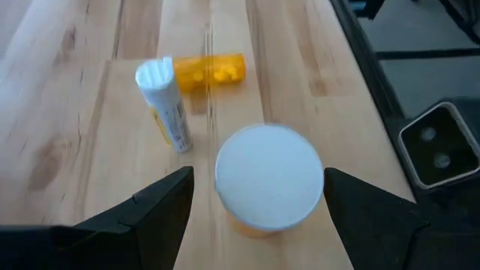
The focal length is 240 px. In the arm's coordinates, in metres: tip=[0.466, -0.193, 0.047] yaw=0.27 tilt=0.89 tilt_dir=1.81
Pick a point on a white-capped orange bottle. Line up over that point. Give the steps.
White-capped orange bottle: at (269, 188)
Where the gripper would land: (264, 179)
Error right in the image ≈ 0.001 m
Error up in the image ≈ -0.009 m
Image right, in the arm's axes = (cos(yaw), sin(yaw)) = (cos(0.27), sin(0.27)) = (0.964, 0.267)
Image up, in the arm's axes = (-sin(yaw), cos(yaw)) = (-0.267, 0.964)
Move = error right × image right + error up × image up = 0.001 × (0.964, 0.267) + (-0.009) × (-0.267, 0.964) = (0.003, -0.008) m
Goal = tip + move = (0.466, -0.193) + (0.003, -0.008) = (0.469, -0.201) m
Distance to move = √(0.003² + (-0.008)²) = 0.009 m
Already lined up (within 0.02 m)? 0.009 < 0.02, so yes
